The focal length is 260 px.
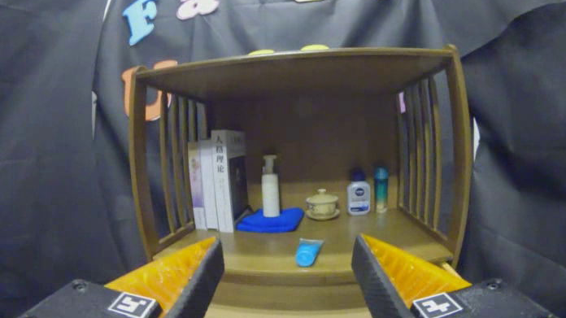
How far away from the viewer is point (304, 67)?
0.405 metres

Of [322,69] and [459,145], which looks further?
[322,69]

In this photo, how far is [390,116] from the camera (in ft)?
2.153

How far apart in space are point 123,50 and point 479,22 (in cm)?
160.1

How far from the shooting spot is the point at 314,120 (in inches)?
27.10

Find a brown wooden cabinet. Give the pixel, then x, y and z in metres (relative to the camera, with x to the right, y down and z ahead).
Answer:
(456,165), at (0.263, 0.017, 0.335)

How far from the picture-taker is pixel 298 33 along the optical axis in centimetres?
99.0

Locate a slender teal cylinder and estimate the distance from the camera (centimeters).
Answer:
(381, 188), 65.6 centimeters

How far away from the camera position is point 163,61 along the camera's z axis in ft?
3.451

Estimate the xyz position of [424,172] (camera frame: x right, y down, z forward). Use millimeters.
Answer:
(292, 38, 489)

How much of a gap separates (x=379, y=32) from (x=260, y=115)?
71.3 centimetres

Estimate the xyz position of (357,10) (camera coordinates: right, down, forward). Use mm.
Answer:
(318, -727, 923)

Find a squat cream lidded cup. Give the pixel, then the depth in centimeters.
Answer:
[321,205], 63.1 centimeters

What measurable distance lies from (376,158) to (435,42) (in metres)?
0.725

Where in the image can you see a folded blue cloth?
(272,221)

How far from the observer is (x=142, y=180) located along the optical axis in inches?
16.70

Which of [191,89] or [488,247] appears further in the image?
[488,247]

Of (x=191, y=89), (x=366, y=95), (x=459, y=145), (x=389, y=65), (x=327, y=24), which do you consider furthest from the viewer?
(x=327, y=24)

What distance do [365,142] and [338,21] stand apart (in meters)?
0.683

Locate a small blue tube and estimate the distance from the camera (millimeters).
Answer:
[309, 252], 417 millimeters

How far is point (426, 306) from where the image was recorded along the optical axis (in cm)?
6.8

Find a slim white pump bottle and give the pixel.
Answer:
(272, 188)

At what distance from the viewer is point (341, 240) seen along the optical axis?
1.667ft
